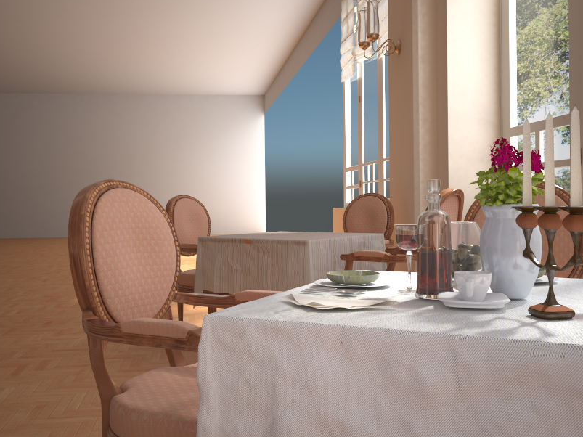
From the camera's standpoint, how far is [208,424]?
106 cm

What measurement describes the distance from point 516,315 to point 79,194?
1044 mm

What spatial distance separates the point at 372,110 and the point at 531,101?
3371mm

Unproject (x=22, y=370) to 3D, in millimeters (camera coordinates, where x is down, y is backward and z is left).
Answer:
(801, -3358, 1418)

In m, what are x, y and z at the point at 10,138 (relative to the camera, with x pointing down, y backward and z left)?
(-2.21, -17.50, 7.76)

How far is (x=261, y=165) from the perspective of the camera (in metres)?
18.6

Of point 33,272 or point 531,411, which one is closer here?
point 531,411

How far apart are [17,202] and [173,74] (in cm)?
606

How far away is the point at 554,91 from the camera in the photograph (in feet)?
11.6

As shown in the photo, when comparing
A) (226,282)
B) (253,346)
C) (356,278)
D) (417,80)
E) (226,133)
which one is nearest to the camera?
(253,346)

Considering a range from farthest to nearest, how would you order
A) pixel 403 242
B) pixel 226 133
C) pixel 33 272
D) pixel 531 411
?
pixel 226 133
pixel 33 272
pixel 403 242
pixel 531 411

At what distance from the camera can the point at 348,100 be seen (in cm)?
818

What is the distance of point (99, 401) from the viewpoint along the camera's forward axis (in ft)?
9.26

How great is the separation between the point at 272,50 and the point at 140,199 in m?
11.9

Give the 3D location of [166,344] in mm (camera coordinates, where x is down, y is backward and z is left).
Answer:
(255, -1301, 253)

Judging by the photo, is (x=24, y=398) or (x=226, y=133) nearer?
(x=24, y=398)

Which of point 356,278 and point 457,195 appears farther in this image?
point 457,195

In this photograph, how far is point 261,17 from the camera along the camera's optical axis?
10.8 m

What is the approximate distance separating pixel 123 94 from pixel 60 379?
620 inches

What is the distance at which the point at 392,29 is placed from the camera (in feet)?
15.4

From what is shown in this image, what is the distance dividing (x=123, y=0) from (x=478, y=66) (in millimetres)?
7145

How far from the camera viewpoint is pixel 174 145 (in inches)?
716

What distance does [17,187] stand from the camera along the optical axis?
1755 centimetres
